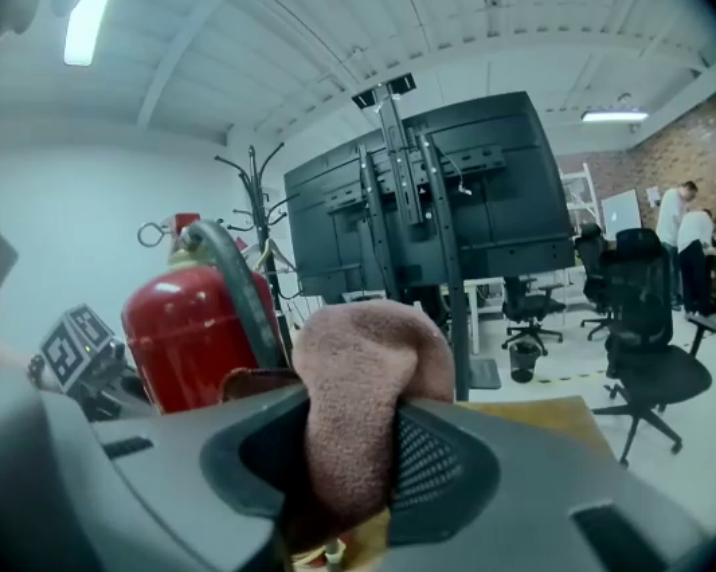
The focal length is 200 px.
how far away is the spot at [394, 167] from the camera in this shot
Report lengths in inches. Roughly is fine. Just the number.
25

Distance from camera: which is greater, the spot at [488, 289] or the cloth at pixel [360, 395]?
spot at [488, 289]

Compare the depth of the spot at [429, 384] and the spot at [515, 360]. Which is farther?
spot at [515, 360]

What's the range from the camera to the spot at [304, 391] (inches)? Roughly is fine. Just the number.
4

